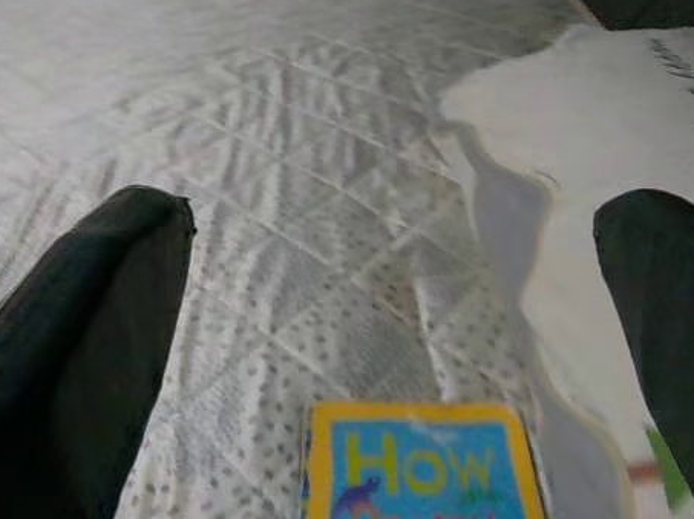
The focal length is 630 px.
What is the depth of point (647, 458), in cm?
33.2
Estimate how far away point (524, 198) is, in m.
0.50
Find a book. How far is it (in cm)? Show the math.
Pixel: (397, 472)
Opposite edges: (302, 473), (535, 473)
Size in the image = 535 - 302 = 233 px
Real size ≈ 16.7 cm
Depth = focal length · real size / size in the image = 630 · 16.7 / 233 = 45.2 cm
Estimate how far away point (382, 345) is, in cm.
53.8
